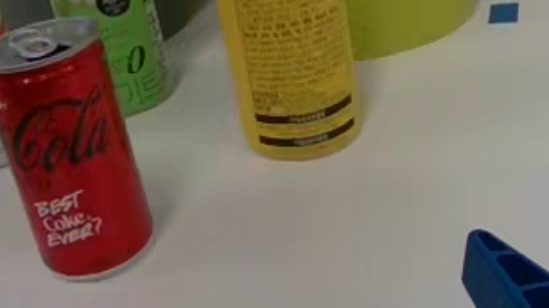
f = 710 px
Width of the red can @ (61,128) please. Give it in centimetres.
approx. 4.9 centimetres

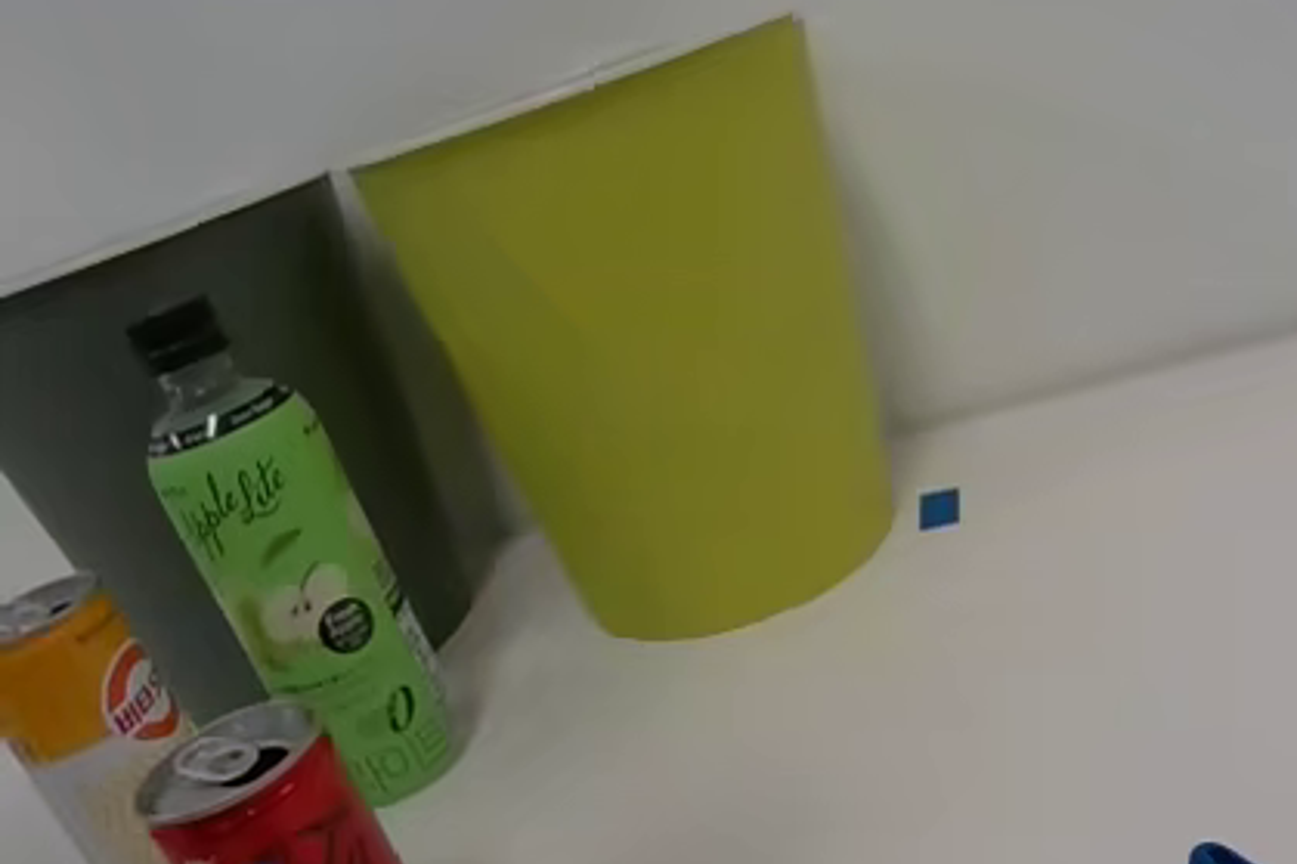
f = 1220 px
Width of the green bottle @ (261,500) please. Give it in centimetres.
approx. 6.1 centimetres

